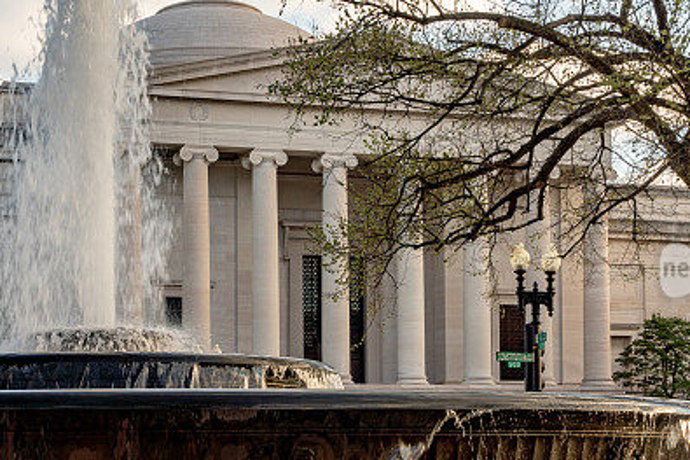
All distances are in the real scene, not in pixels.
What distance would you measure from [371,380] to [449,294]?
18.1 feet

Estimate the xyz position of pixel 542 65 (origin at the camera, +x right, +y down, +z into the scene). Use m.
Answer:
(3.18, -2.64, 21.95)

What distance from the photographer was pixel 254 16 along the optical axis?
7054 centimetres

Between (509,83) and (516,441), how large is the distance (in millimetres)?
15107

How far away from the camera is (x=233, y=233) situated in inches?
2393

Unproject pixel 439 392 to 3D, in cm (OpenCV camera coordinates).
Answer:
(56, 96, 799)

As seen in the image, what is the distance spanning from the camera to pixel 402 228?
23.2 m

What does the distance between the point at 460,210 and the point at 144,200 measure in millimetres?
35721

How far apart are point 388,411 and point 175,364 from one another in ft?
9.46

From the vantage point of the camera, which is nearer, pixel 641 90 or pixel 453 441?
pixel 453 441

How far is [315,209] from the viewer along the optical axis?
2452 inches

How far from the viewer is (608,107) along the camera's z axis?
73.0 feet

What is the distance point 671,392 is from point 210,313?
65.2ft

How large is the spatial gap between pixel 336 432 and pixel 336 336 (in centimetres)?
4802

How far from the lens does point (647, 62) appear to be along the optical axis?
20.7 meters

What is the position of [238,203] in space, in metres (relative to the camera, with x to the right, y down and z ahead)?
(-4.77, -1.17, 60.91)

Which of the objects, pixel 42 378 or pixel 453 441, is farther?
pixel 42 378

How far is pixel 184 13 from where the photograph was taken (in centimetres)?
6936

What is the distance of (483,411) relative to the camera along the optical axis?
25.6 ft

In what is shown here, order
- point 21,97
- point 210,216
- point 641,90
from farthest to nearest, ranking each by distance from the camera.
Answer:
point 210,216 → point 21,97 → point 641,90

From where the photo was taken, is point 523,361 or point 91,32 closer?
point 91,32

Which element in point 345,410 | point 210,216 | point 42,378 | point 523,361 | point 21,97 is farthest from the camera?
point 210,216

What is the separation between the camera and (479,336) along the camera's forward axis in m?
58.0
